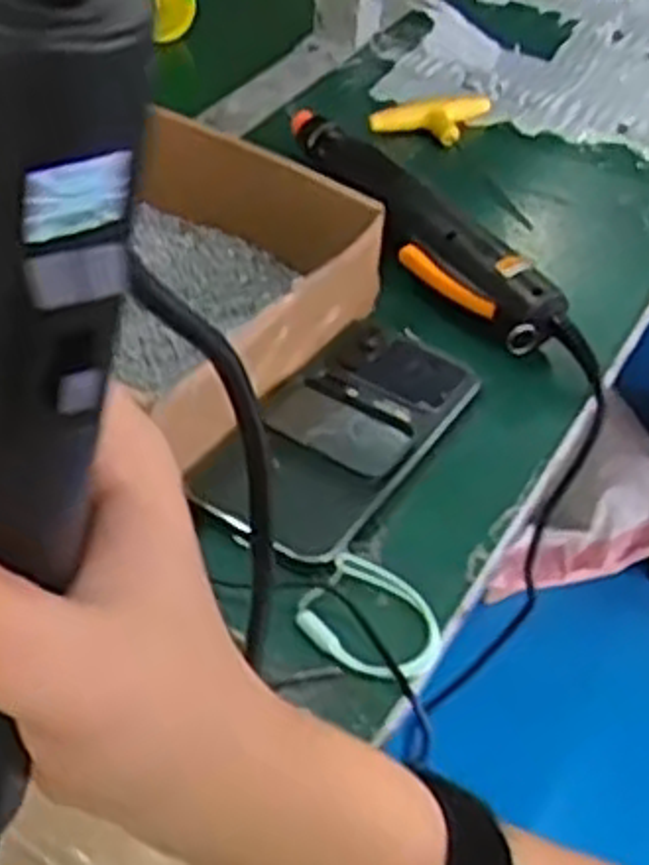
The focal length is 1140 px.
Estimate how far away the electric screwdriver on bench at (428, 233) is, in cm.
67.2
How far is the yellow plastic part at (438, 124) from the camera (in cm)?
79.3
